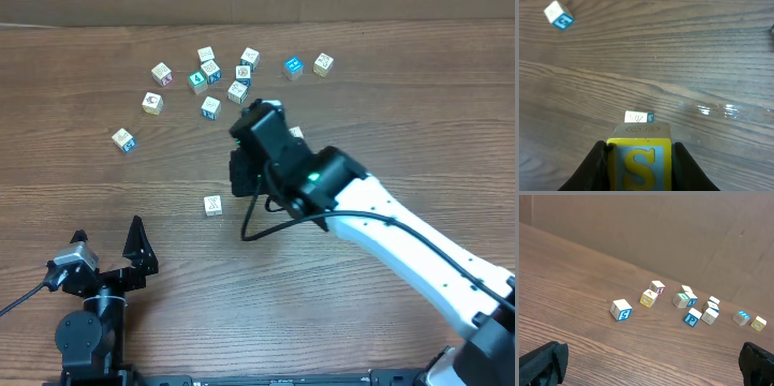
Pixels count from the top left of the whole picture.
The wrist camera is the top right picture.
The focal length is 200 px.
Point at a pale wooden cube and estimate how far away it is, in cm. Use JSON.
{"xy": [638, 161], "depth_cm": 8.3}
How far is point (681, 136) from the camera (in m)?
0.266
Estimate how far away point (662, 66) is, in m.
0.287
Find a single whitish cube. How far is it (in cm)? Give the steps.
Position in the image: (638, 117)
Edge pixels: (625, 116), (653, 117)
Size in pixels = √((653 - 625)² + (117 - 116)²) = 28 px
Physical size ≈ 3.9 cm
Distance = focal length · physical size / size in pixels = 200 · 3.9 / 28 = 27.9 cm
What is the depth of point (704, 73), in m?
0.268
